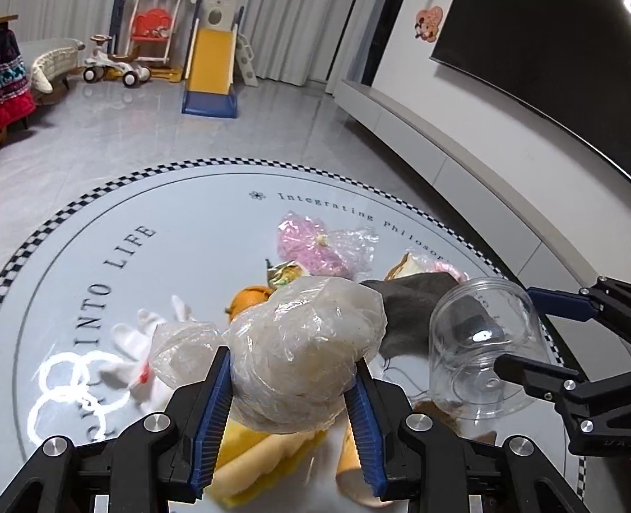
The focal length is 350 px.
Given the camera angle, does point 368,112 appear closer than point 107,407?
No

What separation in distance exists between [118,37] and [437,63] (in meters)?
2.608

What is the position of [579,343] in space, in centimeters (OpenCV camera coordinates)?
(93.1, 27.9, 92.3)

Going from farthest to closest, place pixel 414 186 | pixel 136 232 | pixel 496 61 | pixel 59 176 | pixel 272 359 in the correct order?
pixel 414 186 > pixel 496 61 > pixel 59 176 > pixel 136 232 > pixel 272 359

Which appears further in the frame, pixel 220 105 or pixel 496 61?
pixel 220 105

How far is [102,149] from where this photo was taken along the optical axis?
4.427ft

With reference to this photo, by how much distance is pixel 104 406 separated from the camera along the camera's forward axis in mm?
214

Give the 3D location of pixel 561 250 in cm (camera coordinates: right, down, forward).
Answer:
(93.9, -3.9, 107.8)

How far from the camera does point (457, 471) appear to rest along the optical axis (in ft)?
0.193

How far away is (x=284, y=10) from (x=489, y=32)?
2.379 m

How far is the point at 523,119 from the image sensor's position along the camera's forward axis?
1412 millimetres

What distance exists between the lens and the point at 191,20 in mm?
2494

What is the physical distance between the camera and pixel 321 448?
0.252 meters

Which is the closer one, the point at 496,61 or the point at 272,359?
the point at 272,359

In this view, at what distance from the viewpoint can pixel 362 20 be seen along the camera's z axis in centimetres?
308.2

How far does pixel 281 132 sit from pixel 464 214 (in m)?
1.251

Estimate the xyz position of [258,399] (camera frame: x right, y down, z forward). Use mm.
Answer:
(-17, 43, 96)

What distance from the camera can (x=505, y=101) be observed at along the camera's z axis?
148.9 cm

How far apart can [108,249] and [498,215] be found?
138.0 centimetres

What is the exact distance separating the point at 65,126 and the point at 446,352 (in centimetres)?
205.7

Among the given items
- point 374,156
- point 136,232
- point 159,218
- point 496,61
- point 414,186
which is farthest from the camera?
point 374,156

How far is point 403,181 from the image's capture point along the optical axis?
6.910 ft

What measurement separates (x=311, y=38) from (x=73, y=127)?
2.727 metres
